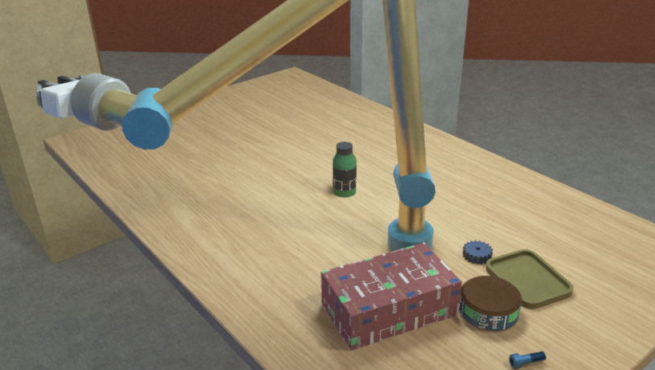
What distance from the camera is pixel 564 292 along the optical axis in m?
0.911

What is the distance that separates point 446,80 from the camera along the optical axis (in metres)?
2.333

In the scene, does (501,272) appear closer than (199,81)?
No

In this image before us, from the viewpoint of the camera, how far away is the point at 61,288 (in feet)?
7.337

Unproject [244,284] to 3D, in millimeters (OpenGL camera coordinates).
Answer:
(-127, -152, -957)

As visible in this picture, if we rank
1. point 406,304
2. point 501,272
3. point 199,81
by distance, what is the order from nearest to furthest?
point 199,81, point 406,304, point 501,272

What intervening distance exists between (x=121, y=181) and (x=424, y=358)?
71.4 cm

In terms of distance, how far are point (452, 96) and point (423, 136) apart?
1.533 metres

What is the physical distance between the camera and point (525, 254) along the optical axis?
1.002 metres

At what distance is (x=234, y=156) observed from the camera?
4.316 ft

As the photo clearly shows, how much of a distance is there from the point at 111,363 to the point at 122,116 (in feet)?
4.526

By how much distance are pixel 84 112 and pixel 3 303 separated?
1.683 m

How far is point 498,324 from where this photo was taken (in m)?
0.850

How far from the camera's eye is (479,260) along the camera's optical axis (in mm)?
986

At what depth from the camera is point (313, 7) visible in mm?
769

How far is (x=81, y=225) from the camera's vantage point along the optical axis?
92.98 inches

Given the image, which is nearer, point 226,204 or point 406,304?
point 406,304

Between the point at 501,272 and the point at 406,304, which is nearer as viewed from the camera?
the point at 406,304

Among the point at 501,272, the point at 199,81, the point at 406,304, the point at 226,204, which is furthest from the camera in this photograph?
the point at 226,204

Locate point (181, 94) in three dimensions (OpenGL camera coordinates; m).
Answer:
(-0.177, 0.110, -0.758)

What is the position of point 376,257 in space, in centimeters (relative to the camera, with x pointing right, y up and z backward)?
(7.1, -10.6, -90.7)

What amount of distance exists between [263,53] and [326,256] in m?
0.376

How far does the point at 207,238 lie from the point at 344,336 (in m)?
0.332
